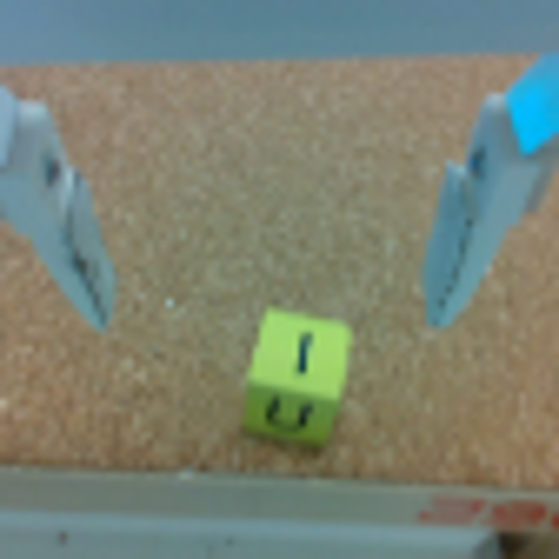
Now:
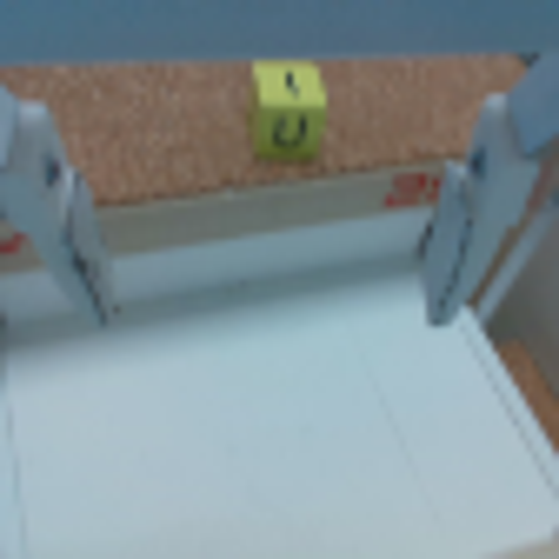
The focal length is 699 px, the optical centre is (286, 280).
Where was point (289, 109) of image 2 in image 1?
[287, 393]
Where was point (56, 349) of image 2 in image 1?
out of view
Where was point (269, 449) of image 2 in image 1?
out of view
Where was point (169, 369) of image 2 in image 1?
out of view
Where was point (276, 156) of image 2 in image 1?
[271, 435]
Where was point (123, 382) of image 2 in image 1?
out of view
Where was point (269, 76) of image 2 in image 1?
[279, 337]
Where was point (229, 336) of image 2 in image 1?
out of view
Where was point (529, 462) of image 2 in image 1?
out of view
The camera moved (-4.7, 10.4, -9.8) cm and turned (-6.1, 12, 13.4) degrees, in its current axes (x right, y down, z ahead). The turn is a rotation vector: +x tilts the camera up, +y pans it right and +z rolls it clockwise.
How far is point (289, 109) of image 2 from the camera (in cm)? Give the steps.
Match in image 1: (287, 393)
Lens distortion: small
Corrected for the turn = (287, 393) rotated by (6.1, -12, -13.4) degrees = (158, 333)
Parallax in y = 333 - 109 = 224 px
Pixels from centre = 333 - 280 = 53 px
Depth = (focal length * move down - pixels from centre * move ahead) / parallax = (699 * 10.4 - 53 * (-9.8)) / 224 = (7269.6 - (-519.4)) / 224 = 7789 / 224 = 34.8 cm
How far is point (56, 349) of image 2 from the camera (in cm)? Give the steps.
Match in image 1: out of view, so can't triangulate
Depth by eye ~ 41.0 cm
